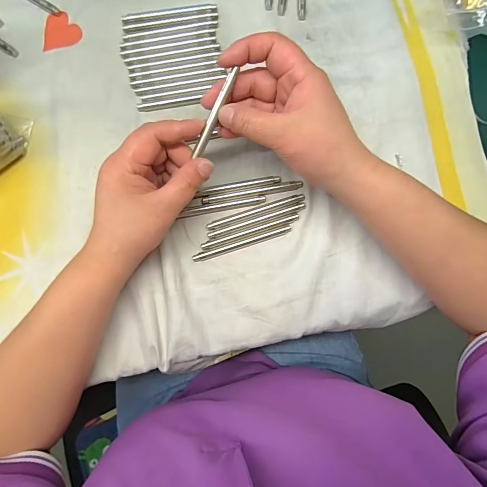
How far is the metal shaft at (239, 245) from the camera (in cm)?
31.5
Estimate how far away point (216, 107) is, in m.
0.257
